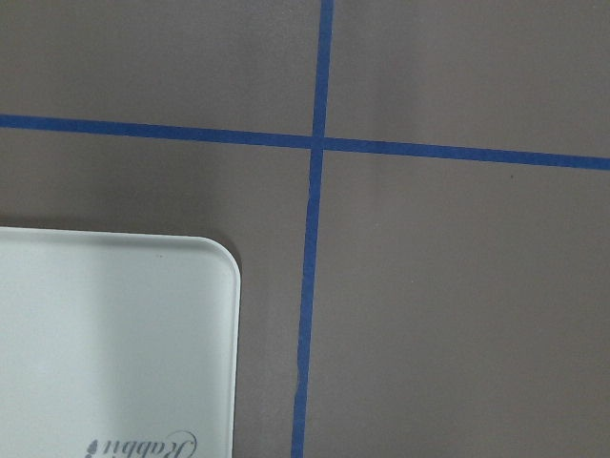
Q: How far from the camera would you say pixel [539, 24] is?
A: ~14.0 inches
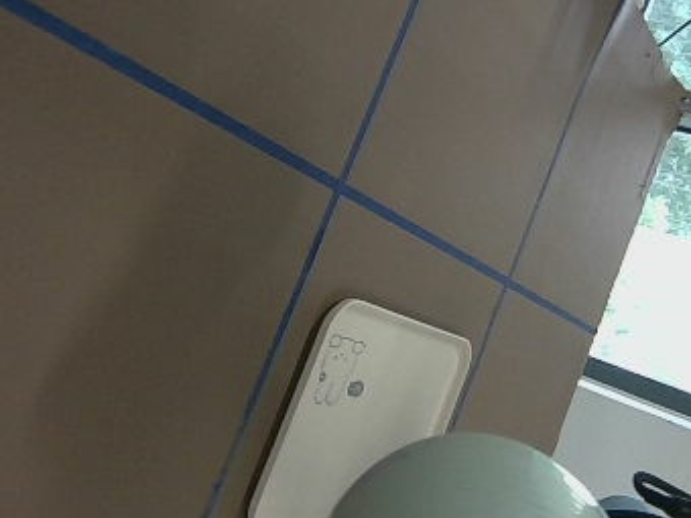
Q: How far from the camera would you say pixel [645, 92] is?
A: ~51.0 inches
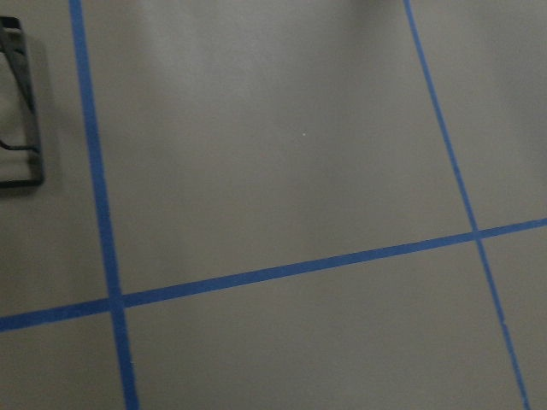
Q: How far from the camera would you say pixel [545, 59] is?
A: ~26.8 inches
